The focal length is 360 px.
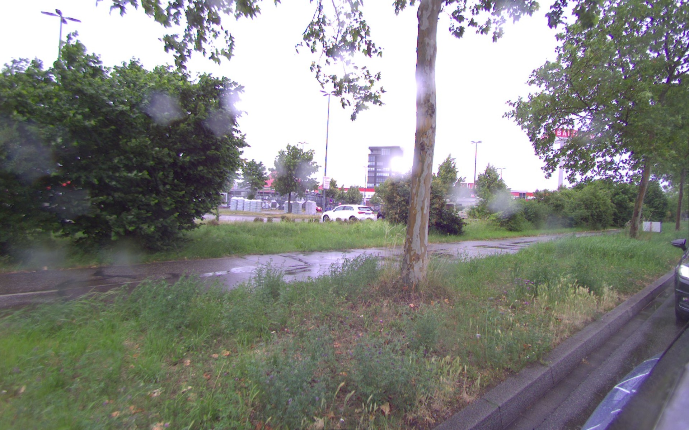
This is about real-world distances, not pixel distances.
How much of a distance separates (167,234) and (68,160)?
3.13m

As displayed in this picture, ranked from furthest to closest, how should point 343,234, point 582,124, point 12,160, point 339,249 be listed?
point 582,124
point 343,234
point 339,249
point 12,160

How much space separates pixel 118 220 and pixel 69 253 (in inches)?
45.6

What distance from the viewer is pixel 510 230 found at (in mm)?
21704

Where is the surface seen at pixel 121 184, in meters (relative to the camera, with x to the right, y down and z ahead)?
(-4.88, -0.57, 7.94)

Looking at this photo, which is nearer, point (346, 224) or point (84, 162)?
point (84, 162)

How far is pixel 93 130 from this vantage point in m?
8.01

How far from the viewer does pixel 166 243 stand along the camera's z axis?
9.65m

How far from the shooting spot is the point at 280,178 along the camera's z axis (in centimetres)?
3718

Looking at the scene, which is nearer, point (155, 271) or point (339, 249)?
point (155, 271)

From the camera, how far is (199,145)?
8.51m

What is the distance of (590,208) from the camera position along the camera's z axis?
31.2 metres

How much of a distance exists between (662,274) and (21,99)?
14732mm

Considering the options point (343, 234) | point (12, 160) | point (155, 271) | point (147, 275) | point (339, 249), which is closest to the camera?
point (147, 275)

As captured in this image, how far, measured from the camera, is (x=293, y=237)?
1386 cm

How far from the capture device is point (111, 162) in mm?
8036

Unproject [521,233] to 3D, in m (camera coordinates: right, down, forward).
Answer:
(10.86, 1.28, 21.35)

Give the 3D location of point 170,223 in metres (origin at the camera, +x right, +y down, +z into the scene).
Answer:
(-4.11, 0.28, 8.67)

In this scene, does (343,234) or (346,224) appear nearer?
(343,234)

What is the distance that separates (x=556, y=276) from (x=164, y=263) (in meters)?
8.16

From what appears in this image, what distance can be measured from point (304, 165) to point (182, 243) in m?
28.0

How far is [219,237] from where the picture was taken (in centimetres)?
1232

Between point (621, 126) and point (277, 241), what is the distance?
13.9 metres
